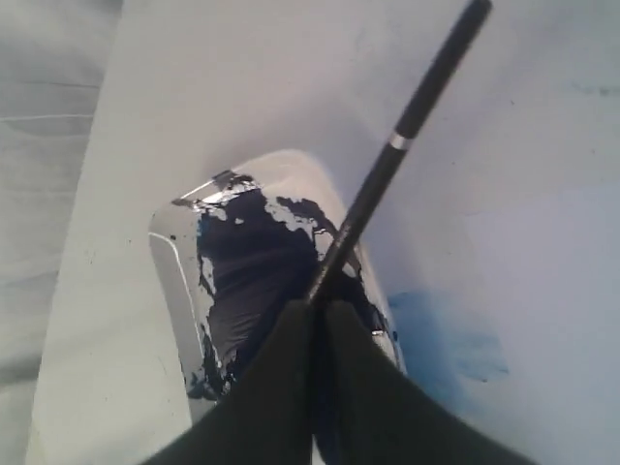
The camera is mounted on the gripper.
the surface at <510, 412> range from camera	0.21 meters
depth reading for the surface at <381, 66>	0.24 meters
the surface at <73, 353> depth estimate	0.68 meters
